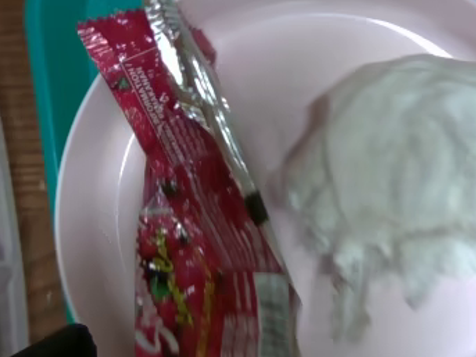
<question>Nudging the white-pink plate at (401, 9) so it sits nearer the image's vertical centre line means moving it which way, right or left?</question>
<answer>Left</answer>
<question>Which way, left or right, should the robot turn its wrist to bring the white-pink plate at (401, 9) to the middle of the picture?</question>
<answer>Right</answer>
